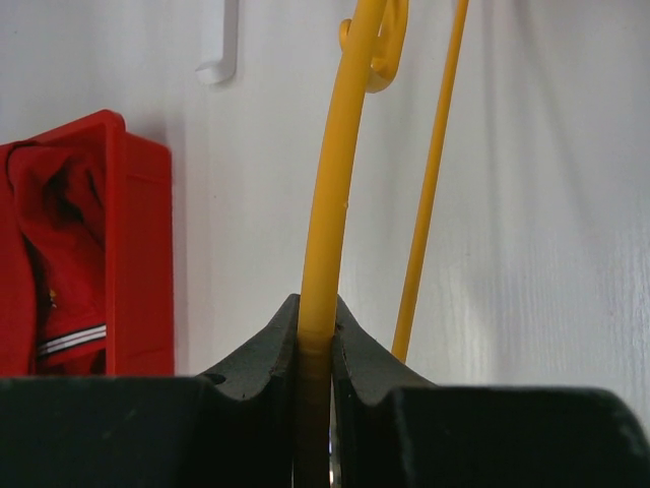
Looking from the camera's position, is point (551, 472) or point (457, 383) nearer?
point (551, 472)

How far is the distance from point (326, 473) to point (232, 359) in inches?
1.52

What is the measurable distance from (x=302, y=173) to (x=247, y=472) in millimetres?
306

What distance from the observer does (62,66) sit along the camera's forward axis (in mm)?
556

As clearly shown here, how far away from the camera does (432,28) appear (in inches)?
11.51

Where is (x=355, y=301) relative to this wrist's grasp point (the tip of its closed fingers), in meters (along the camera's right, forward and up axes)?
(0.028, 0.168, -0.023)

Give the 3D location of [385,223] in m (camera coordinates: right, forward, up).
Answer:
(0.046, 0.306, 0.019)

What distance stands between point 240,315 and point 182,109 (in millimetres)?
231

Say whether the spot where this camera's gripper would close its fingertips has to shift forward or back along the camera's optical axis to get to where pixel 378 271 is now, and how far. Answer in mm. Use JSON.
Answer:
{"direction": "forward", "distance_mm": 159}

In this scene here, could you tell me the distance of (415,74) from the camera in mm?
298

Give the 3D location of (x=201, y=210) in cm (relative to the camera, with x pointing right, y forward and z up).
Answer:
(-12.6, 40.7, 3.7)

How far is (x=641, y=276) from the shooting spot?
22.7cm

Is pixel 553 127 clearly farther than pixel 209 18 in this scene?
No

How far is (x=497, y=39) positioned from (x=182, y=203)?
1.063 feet

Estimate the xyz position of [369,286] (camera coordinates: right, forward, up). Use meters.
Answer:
(0.035, 0.312, -0.030)

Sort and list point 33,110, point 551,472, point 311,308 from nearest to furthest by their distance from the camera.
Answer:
point 551,472 → point 311,308 → point 33,110

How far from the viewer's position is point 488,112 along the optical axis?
271 mm

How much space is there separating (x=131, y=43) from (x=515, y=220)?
478 millimetres

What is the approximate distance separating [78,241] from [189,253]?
0.336ft

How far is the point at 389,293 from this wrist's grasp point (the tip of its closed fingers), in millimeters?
163

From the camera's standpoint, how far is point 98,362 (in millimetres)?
442

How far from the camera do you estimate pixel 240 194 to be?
38.2cm

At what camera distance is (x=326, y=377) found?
102 mm

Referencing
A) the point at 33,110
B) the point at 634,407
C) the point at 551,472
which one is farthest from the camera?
the point at 33,110

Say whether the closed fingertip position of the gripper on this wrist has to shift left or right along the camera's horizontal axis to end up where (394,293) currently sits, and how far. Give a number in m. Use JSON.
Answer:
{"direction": "right", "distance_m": 0.056}

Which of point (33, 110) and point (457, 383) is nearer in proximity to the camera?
point (457, 383)

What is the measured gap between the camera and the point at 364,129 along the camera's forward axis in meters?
0.318
